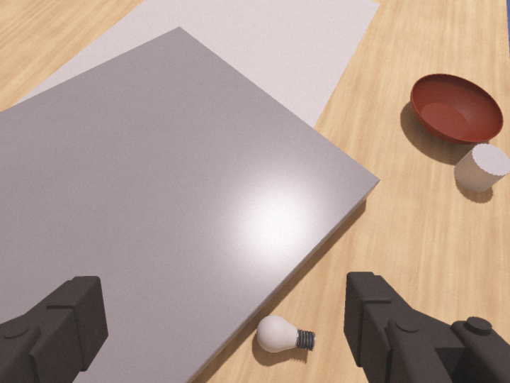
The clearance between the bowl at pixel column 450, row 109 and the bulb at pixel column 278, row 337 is 8.3 inches.
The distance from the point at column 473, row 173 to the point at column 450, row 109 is 3.6 inches.
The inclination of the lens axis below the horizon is 59 degrees.
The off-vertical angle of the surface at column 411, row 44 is 90 degrees.
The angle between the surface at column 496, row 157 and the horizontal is 0 degrees.
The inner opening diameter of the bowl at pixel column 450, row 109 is 3.4 inches.
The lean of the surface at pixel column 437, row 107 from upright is 90 degrees.
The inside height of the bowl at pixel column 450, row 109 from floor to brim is 0.8 inches.
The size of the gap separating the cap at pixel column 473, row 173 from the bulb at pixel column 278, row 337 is 7.7 inches.
